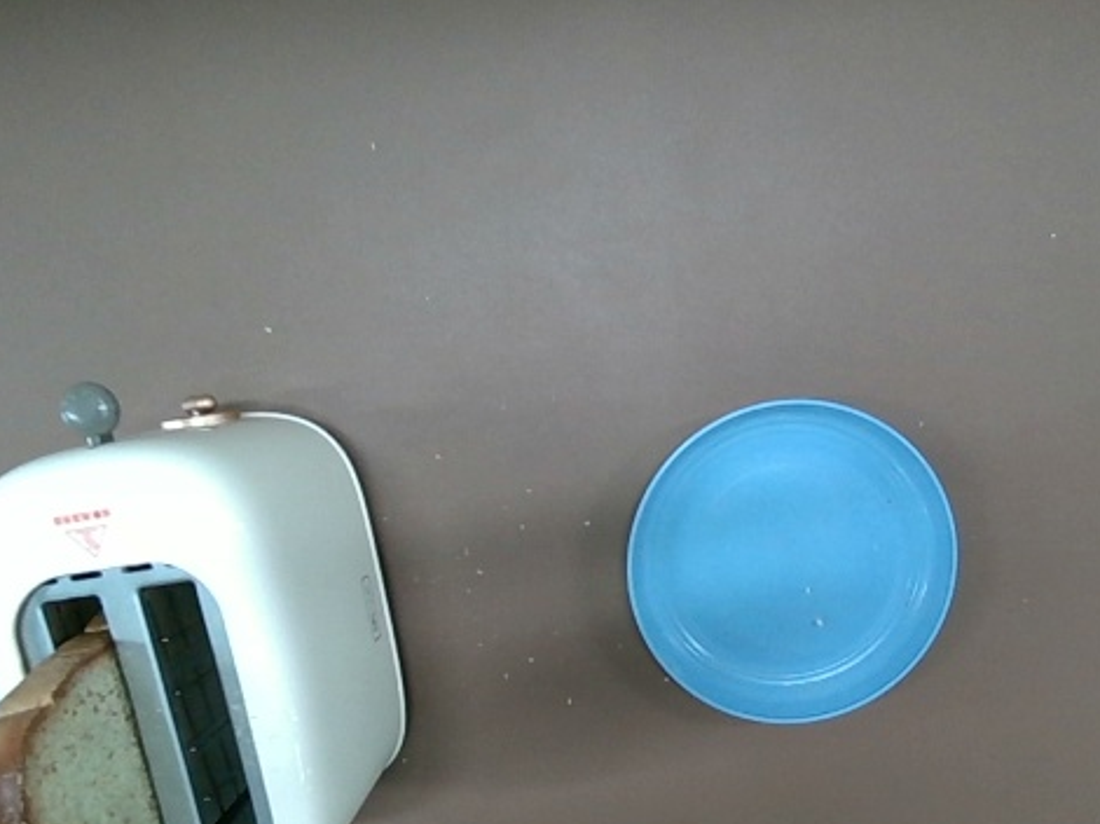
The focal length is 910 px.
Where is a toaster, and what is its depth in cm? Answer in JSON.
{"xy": [214, 534], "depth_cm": 38.4}
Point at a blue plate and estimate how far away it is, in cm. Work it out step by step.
Position in the image: (792, 544)
Opposite edges: (628, 561), (956, 561)
Span in pixels = 956 - 628 = 328 px
True span ≈ 19.9 cm
Distance from the camera = focal length × true span / span in pixels = 910 × 19.9 / 328 = 55.2 cm
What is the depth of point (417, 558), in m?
0.551
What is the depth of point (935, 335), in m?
0.542
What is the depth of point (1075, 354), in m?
0.548
